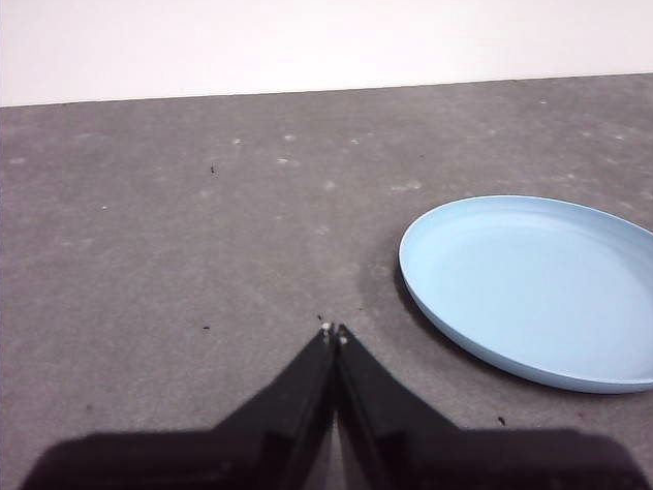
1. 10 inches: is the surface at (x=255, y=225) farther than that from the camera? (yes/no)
Yes
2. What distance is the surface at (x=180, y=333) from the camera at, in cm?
~30.0 centimetres
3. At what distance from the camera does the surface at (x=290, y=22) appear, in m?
~0.714 metres
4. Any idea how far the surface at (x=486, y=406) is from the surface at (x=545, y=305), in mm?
~98 millimetres
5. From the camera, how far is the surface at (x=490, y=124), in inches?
~25.0 inches
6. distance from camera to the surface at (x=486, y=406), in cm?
~25.4 centimetres
